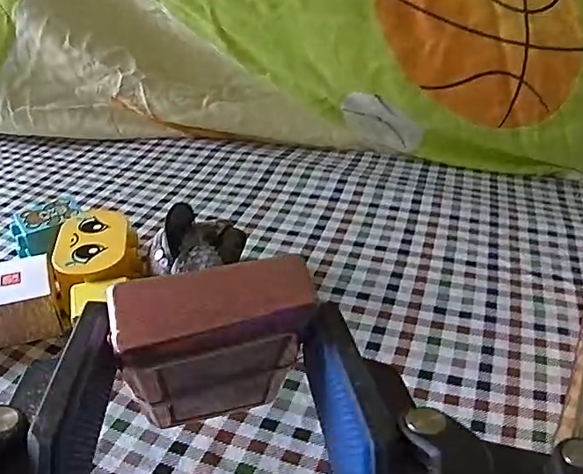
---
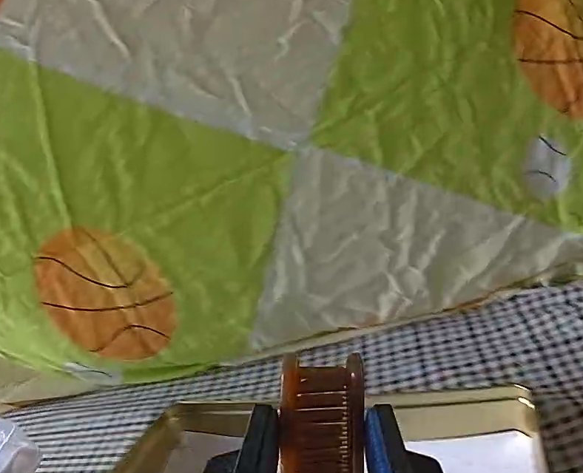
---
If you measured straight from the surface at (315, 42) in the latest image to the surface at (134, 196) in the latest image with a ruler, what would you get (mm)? 228 millimeters
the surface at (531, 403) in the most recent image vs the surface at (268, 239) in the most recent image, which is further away the surface at (268, 239) in the most recent image
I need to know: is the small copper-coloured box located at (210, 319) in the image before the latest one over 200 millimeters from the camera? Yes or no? no
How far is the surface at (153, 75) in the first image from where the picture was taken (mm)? 424 millimeters
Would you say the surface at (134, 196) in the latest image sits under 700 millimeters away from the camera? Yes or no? yes
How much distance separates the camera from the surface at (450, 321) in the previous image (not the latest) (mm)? 269 millimeters
